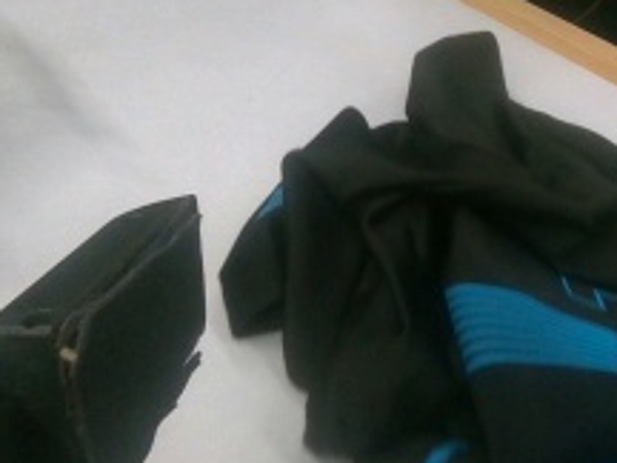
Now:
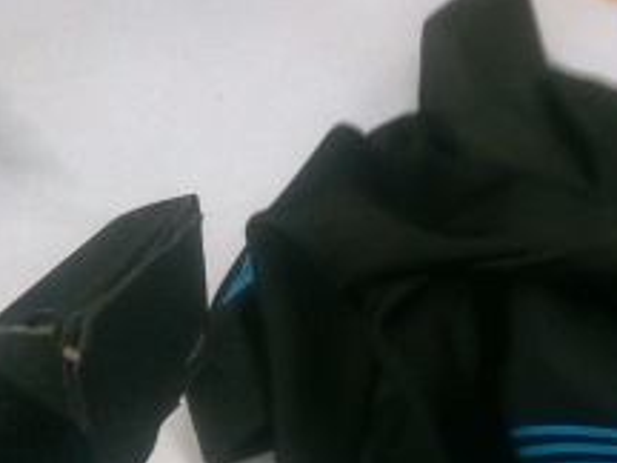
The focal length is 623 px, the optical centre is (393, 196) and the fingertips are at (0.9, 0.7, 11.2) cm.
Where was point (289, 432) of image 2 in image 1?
[296, 306]
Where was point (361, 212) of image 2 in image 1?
[360, 157]
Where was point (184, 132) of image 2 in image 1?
[221, 122]
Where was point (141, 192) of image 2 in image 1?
[186, 160]
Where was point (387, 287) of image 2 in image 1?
[372, 204]
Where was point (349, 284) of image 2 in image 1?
[348, 198]
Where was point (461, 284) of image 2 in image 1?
[422, 203]
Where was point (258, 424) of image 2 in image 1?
[274, 297]
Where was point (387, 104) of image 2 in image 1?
[381, 114]
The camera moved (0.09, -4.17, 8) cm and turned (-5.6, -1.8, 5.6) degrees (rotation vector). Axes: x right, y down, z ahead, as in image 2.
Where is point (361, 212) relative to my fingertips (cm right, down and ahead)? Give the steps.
Match in image 1: (360, 157)
Lens distortion: small
Corrected for the turn = (360, 157) rotated by (5.6, 1.8, -5.6) degrees = (373, 98)
Disparity in y = 98 - 212 = -114 px
Pixels from centre = 98 - 196 = -98 px
Depth = (focal length * move down - pixels from centre * move ahead) / disparity = (623 * (-4.17) - (-98) * 8) / (-114) = (-2597.91 - (-784)) / (-114) = -1813.91 / (-114) = 15.9 cm
Right of the camera = (x - centre x) * depth / focal length = (361 - 393) * 15.9 / 623 = -0.8 cm
Down from the camera = (y - centre y) * depth / focal length = (212 - 196) * 15.9 / 623 = 0.4 cm
From the fingertips = (right, down, depth) - fingertips = (-0.8, 0.4, 15.9) - (0.9, 0.7, 11.2) = (-1.7, -0.3, 4.7) cm
Between the fingers? no
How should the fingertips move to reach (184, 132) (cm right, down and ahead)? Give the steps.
Match in image 1: (221, 122)
Lens distortion: small
Corrected for the turn = (221, 122) rotated by (5.6, 1.8, -5.6) degrees = (230, 77)
Disparity in y = 77 - 132 = -55 px
Pixels from centre = 77 - 196 = -119 px
Depth = (focal length * move down - pixels from centre * move ahead) / disparity = (623 * (-4.17) - (-119) * 8) / (-55) = (-2597.91 - (-952)) / (-55) = -1645.91 / (-55) = 29.9 cm
Right of the camera = (x - centre x) * depth / focal length = (184 - 393) * 29.9 / 623 = -10.0 cm
Down from the camera = (y - centre y) * depth / focal length = (132 - 196) * 29.9 / 623 = -3.1 cm
From the fingertips = (right, down, depth) - fingertips = (-10.0, -3.1, 29.9) - (0.9, 0.7, 11.2) = (-10.9, -3.8, 18.7) cm
Between the fingers? no
